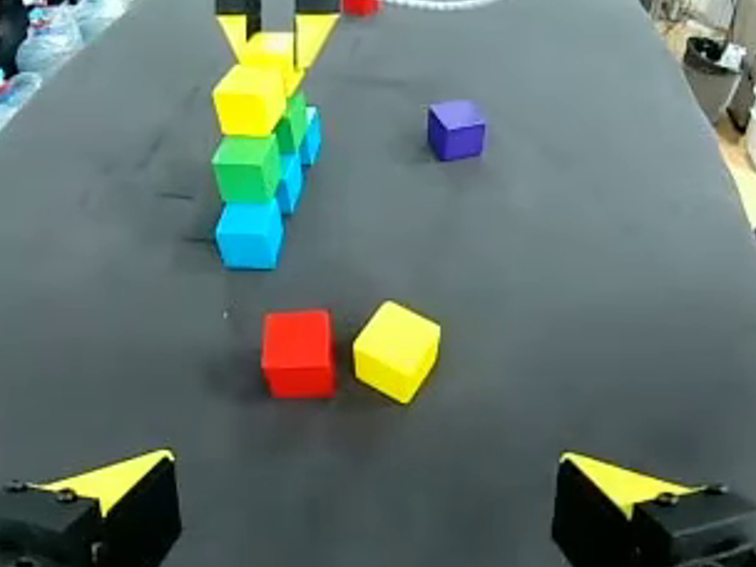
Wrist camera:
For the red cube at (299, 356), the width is 1.3 inches.
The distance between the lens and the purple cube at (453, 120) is 13.5 inches.
